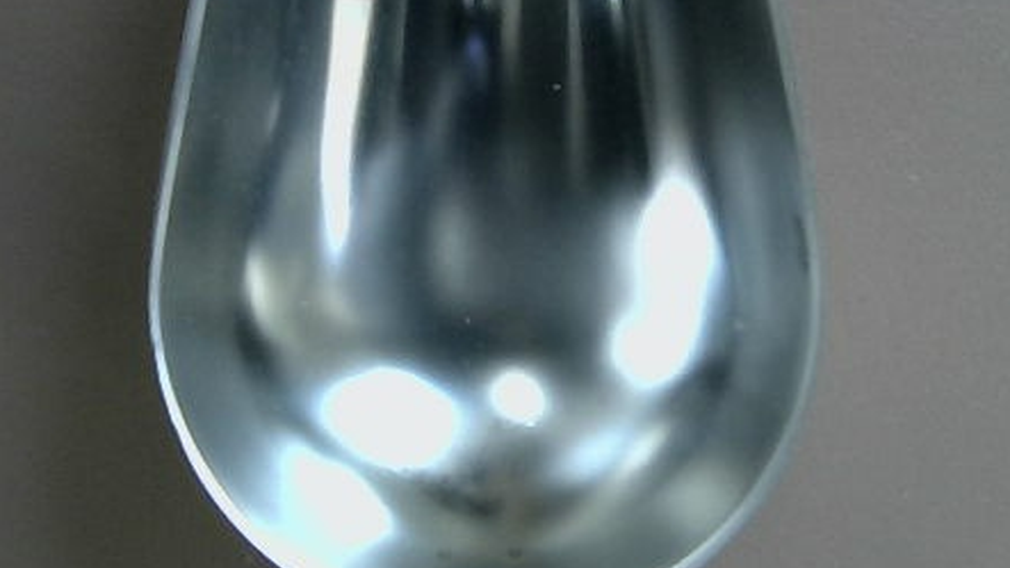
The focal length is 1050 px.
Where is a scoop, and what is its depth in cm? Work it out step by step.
Position in the image: (482, 199)
Edge pixels: (163, 183), (803, 183)
Size in the image = 803 - 163 = 640 px
Real size ≈ 9.7 cm
Distance = focal length * real size / size in the image = 1050 * 9.7 / 640 = 15.9 cm
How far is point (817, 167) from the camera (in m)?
0.193
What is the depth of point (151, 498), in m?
0.205
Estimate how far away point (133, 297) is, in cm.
19.8
